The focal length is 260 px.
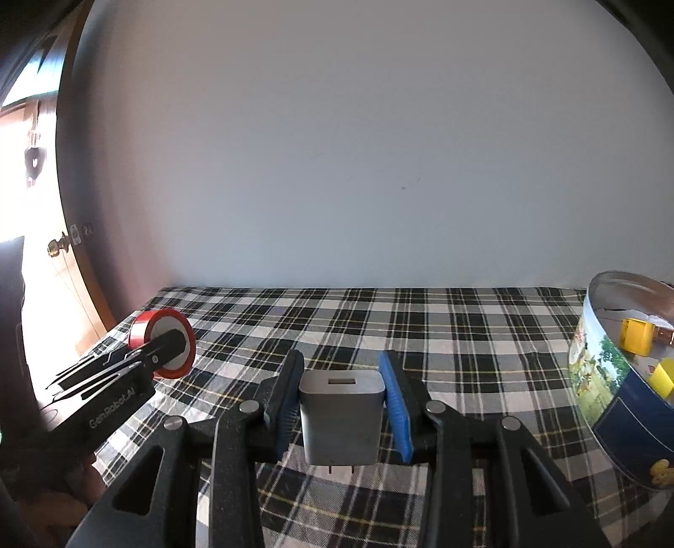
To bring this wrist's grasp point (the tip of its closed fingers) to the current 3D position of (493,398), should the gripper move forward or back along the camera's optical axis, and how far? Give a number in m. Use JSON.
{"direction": "forward", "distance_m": 0.037}

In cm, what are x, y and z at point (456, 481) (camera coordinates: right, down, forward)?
(2.7, 4.5, 4.4)

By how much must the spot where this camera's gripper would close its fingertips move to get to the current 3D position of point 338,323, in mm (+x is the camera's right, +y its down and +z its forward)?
(-1, 2, 167)

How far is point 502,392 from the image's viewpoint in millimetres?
168

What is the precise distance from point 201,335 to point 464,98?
454mm

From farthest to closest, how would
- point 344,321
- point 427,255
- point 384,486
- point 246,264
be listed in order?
point 246,264, point 427,255, point 344,321, point 384,486

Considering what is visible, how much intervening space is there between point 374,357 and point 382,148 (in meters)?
0.244

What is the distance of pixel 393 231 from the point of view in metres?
0.332

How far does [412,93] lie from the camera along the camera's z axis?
0.239 metres

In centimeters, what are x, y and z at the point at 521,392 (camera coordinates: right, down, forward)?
(14.9, 8.3, 16.2)

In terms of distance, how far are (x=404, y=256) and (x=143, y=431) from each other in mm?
371

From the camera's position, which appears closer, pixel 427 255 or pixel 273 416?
pixel 273 416

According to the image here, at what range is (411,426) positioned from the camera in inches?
2.68

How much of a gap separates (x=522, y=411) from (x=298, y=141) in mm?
386

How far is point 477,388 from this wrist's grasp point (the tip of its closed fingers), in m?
0.131

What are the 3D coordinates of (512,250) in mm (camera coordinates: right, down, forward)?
(238, -55, 295)

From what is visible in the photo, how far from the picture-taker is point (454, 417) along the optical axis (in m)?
0.069

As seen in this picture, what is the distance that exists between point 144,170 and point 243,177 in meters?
0.276

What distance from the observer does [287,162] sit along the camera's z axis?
12.69 inches

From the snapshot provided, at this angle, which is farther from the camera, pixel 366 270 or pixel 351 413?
pixel 366 270

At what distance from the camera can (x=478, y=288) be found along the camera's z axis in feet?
1.044

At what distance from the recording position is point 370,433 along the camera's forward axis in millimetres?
97

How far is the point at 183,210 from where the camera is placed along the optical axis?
404mm

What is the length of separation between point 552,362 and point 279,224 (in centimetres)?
38.5

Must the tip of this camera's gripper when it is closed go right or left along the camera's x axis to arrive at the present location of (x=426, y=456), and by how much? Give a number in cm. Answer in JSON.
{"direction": "right", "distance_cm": 2.4}

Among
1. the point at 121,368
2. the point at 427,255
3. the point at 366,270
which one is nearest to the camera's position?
the point at 121,368

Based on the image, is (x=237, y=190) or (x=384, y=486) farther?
(x=237, y=190)
